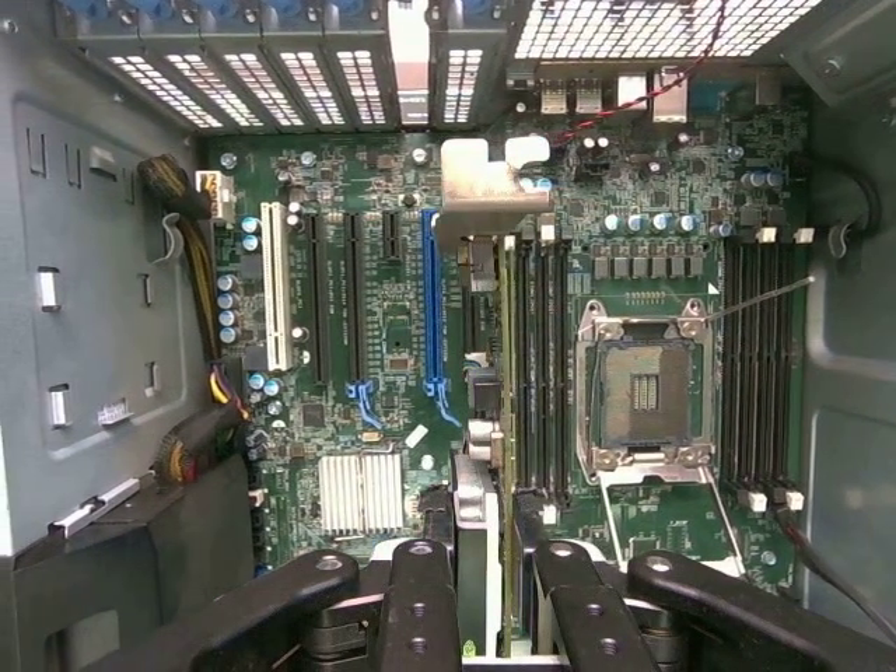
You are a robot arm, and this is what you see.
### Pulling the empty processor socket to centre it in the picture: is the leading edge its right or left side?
left

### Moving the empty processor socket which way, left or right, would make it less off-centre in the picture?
left

